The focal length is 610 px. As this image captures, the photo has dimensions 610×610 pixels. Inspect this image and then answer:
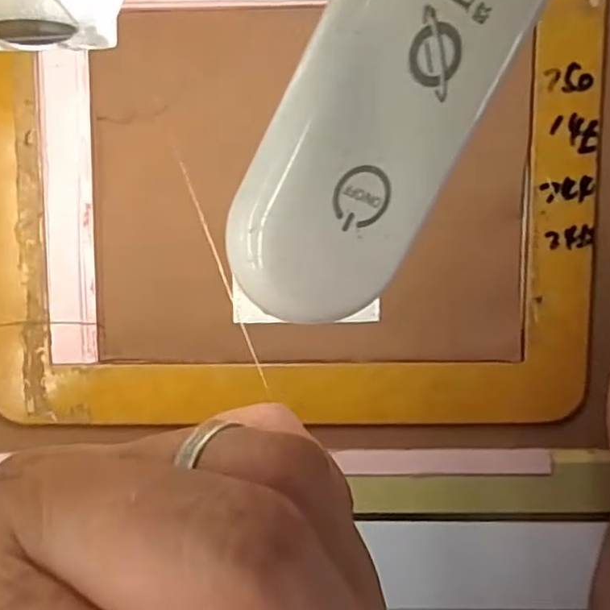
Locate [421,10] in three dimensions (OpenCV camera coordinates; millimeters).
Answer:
(15, -39, 81)

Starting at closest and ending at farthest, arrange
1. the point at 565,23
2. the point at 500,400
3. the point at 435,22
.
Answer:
the point at 435,22 → the point at 565,23 → the point at 500,400

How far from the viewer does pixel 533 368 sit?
263mm

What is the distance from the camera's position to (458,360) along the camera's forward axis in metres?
0.261

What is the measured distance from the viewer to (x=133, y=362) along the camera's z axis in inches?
9.78

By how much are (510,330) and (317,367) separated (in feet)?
0.255

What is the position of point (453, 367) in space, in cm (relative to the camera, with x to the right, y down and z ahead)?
(5.8, 2.4, 26.0)

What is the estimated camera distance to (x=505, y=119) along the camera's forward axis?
244 millimetres

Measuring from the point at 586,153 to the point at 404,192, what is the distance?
7.34 inches

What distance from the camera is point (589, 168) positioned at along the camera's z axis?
9.87 inches

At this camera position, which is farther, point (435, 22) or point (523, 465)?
point (523, 465)

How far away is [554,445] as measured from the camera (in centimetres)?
27.6

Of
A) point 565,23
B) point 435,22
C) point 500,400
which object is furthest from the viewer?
point 500,400

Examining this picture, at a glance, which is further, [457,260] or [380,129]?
[457,260]

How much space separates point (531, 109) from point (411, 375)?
11.2 cm

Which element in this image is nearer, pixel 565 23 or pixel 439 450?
pixel 565 23

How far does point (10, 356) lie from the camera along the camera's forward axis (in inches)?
9.39

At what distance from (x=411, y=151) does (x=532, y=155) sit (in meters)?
0.177

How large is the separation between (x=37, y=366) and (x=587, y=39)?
0.248 meters

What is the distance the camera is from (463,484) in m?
0.278

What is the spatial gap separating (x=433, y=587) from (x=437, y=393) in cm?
8.8

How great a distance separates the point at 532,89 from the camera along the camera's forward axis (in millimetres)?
242

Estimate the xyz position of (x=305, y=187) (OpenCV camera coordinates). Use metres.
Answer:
(0.000, -0.017, 0.086)
